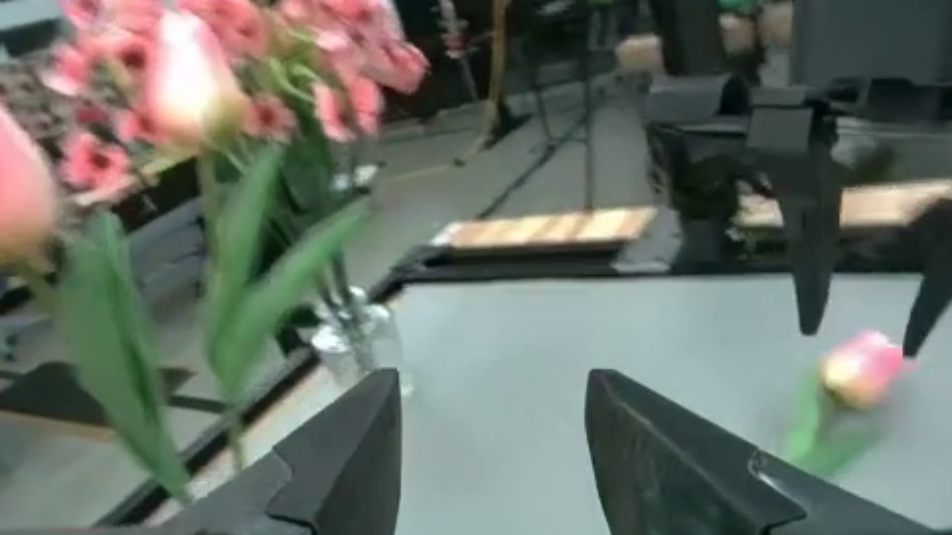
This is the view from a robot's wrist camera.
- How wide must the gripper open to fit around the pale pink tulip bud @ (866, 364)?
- 4.8 centimeters.
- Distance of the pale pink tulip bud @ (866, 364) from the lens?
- 37.4 centimeters.
